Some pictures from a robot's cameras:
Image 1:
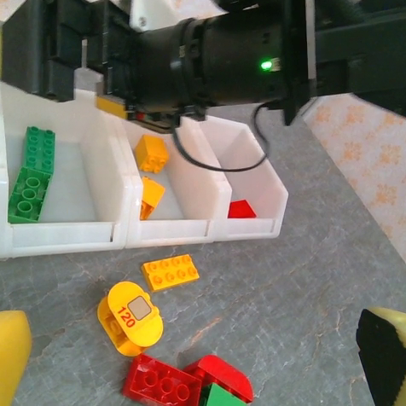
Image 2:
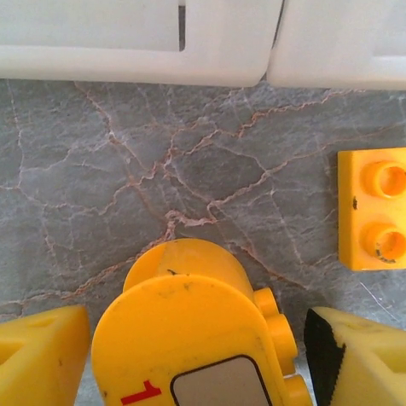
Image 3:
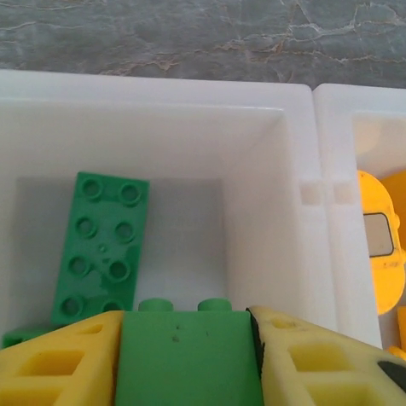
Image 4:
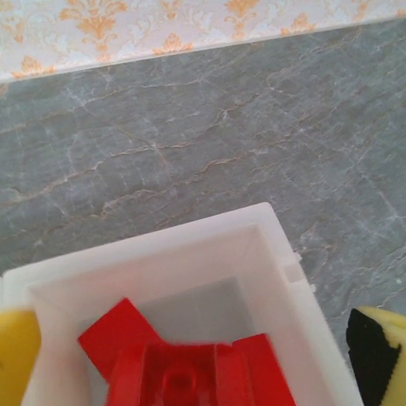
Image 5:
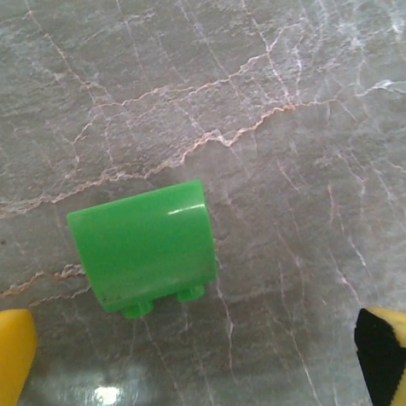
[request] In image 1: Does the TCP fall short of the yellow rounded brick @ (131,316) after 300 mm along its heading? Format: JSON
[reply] {"result": false}
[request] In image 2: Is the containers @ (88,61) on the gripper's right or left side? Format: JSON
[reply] {"result": "left"}
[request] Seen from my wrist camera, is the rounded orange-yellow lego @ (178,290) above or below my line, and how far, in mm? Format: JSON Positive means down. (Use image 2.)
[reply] {"down_mm": -27}
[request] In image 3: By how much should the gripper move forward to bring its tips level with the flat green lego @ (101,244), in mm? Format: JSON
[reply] {"result_mm": 48}
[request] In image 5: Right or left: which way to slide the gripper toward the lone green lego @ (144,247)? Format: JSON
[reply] {"result": "left"}
